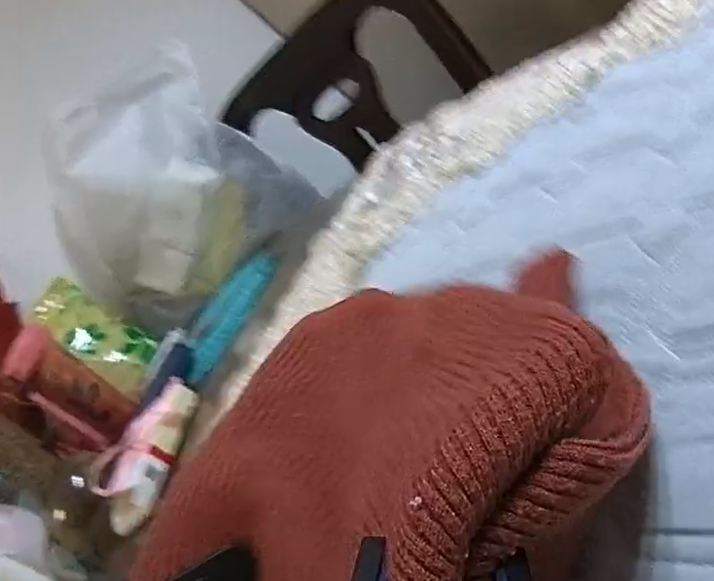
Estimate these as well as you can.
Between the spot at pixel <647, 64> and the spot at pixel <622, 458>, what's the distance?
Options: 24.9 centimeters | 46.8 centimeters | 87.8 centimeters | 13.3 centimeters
24.9 centimeters
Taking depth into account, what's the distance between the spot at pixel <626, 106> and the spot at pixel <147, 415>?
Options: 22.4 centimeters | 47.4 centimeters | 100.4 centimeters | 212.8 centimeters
47.4 centimeters
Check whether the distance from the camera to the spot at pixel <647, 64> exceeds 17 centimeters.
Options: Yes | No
Yes
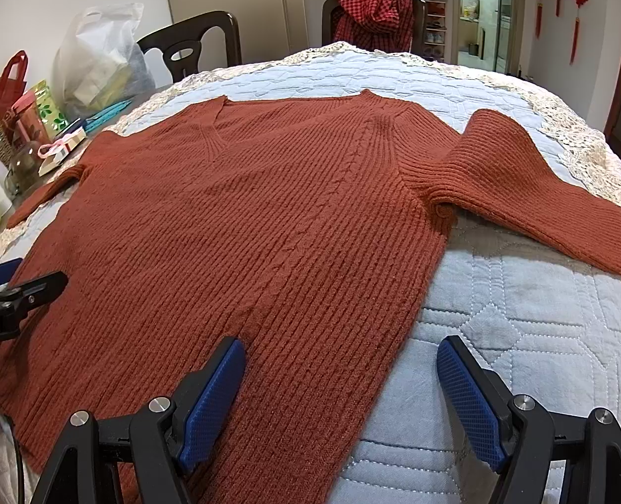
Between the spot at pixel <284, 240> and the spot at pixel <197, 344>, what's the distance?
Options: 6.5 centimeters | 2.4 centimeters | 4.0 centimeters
6.5 centimeters
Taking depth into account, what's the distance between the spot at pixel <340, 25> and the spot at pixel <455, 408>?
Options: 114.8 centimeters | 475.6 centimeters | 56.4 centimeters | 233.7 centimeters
114.8 centimeters
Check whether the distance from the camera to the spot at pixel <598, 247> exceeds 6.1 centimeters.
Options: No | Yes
Yes
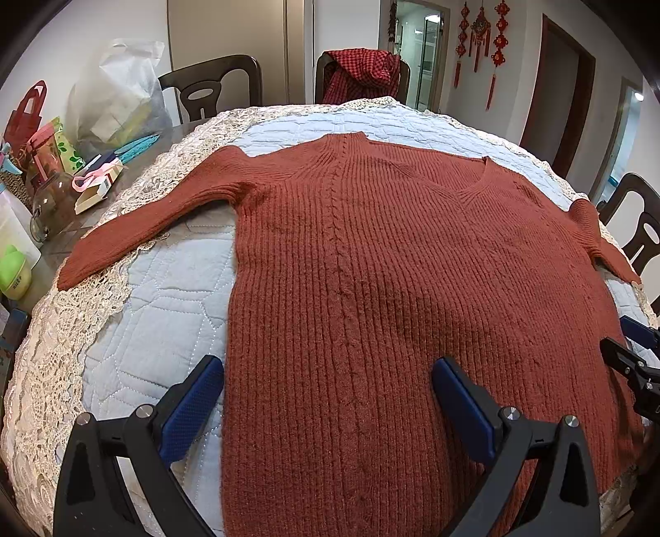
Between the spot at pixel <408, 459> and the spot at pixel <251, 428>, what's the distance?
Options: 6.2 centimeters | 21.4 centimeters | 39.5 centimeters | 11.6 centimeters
6.2 centimeters
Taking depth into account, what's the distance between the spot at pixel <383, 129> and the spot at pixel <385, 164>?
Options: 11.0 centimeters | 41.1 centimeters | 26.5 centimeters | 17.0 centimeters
17.0 centimeters
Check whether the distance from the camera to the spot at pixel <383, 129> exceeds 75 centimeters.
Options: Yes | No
No
